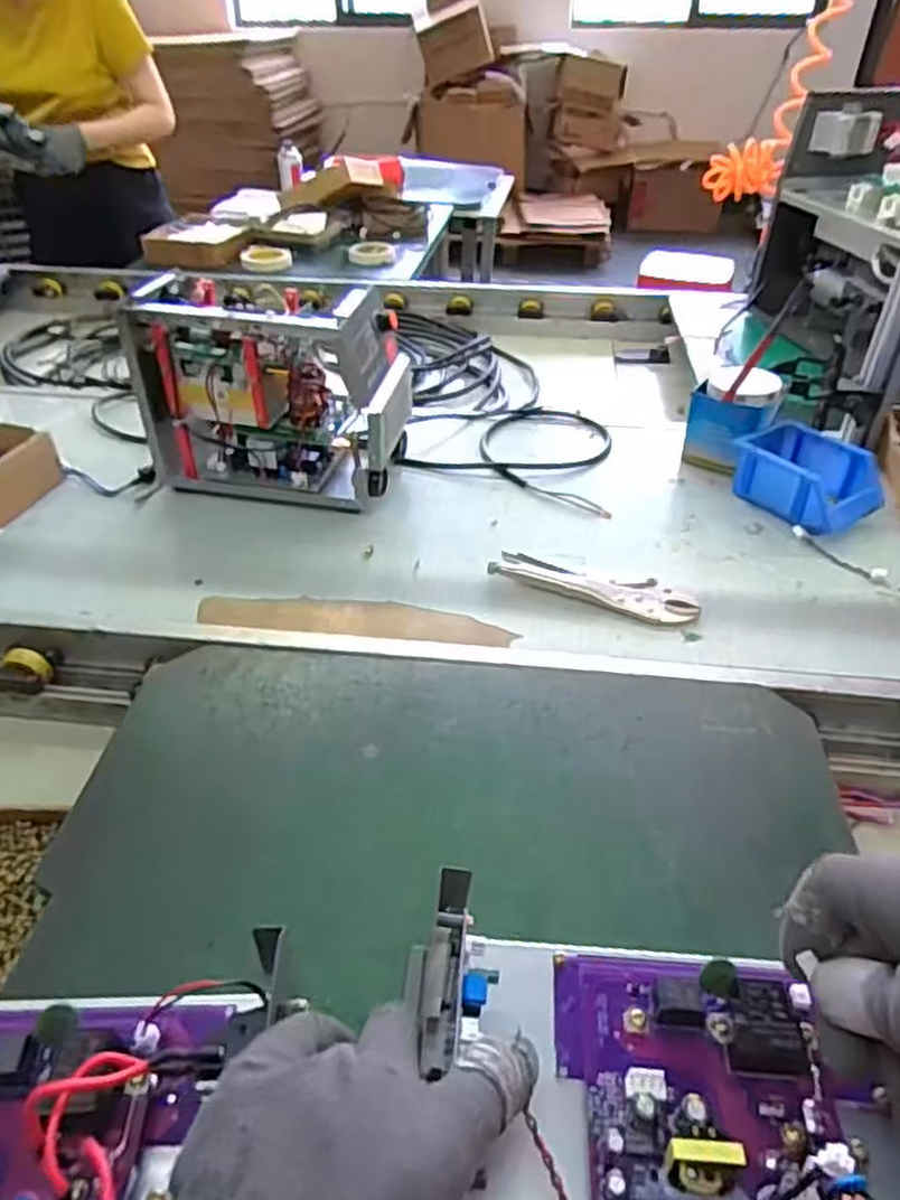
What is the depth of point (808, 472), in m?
0.90
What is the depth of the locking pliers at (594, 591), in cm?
80.6
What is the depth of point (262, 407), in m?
0.85
